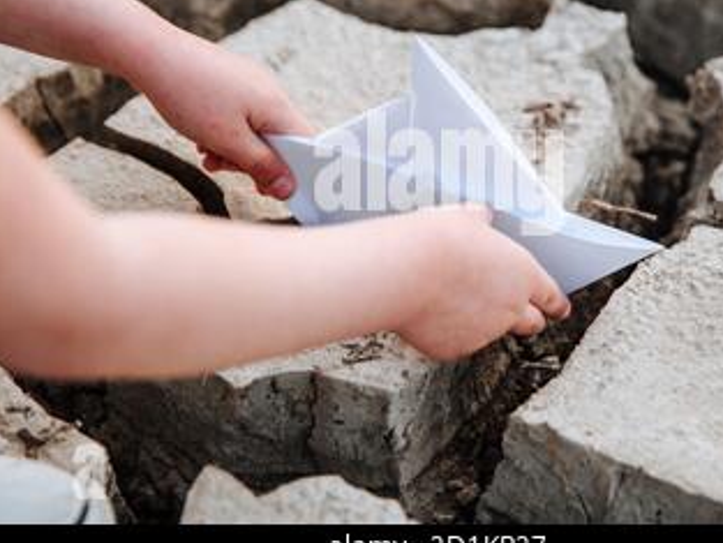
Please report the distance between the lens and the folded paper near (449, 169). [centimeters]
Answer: Estimated at 95.5 cm.
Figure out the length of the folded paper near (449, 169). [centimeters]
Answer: About 20.5 cm.
